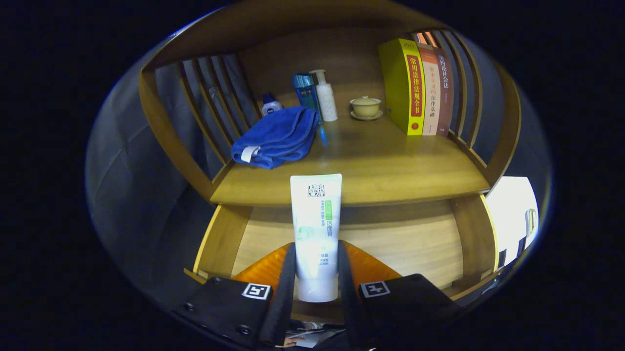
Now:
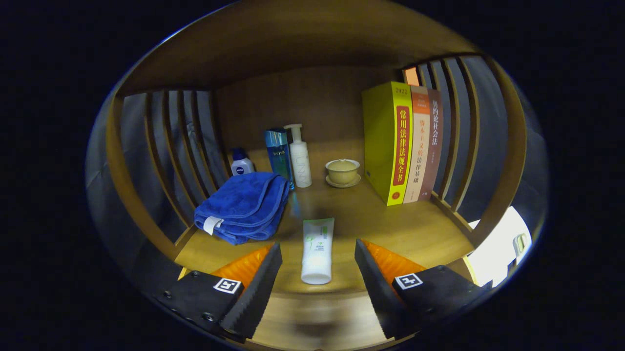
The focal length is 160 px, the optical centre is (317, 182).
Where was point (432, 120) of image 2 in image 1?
[440, 68]
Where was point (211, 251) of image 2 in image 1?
[247, 180]
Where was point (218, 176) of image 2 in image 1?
[250, 119]
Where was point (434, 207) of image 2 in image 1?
[451, 142]
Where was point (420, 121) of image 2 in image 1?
[429, 67]
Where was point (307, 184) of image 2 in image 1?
[333, 118]
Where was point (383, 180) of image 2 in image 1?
[403, 115]
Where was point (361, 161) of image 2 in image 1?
[382, 99]
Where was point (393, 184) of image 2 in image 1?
[412, 115]
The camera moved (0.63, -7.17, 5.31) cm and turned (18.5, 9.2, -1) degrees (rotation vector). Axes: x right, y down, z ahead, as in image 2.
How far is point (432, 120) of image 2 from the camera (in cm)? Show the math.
In image 1: (440, 68)
Lens distortion: too large to triangulate
Depth ≈ 24.4 cm
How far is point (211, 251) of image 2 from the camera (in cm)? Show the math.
In image 1: (247, 180)
Lens distortion: too large to triangulate
Depth ≈ 24.0 cm
